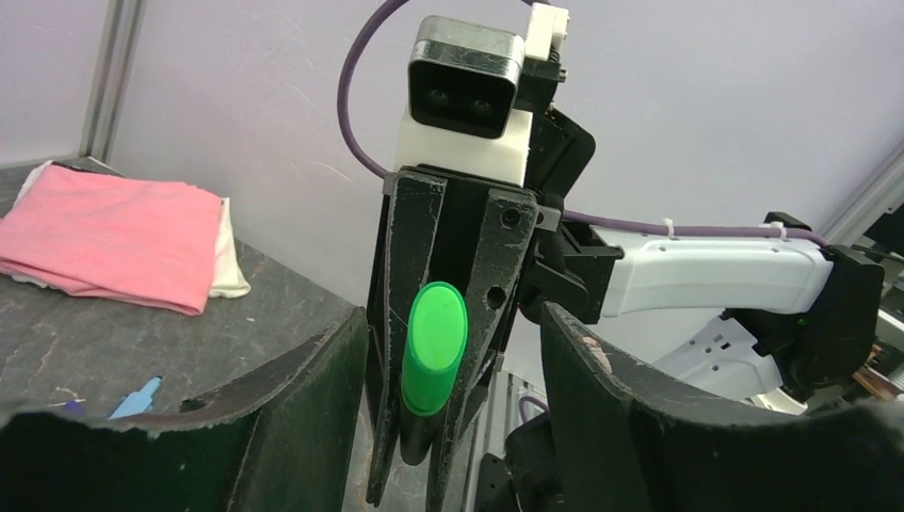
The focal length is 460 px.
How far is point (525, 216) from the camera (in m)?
0.189
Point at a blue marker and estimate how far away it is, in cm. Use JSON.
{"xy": [140, 399], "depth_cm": 41.5}
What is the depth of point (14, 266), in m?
0.448
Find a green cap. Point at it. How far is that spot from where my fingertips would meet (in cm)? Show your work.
Where the fingertips would meet: at (453, 315), depth ≈ 14.9 cm
Green cap: at (437, 320), depth ≈ 12.9 cm
Forward = object depth - fingertip depth = 12.9 - 14.9 = -2.0 cm
Right of the fingertips ≈ -0.4 cm
Down from the fingertips ≈ -0.1 cm
Straight-line distance = √(forward² + right² + down²) = √((-2.0)² + (-0.4)² + (-0.1)²) = 2.0 cm
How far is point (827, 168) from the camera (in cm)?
61.2
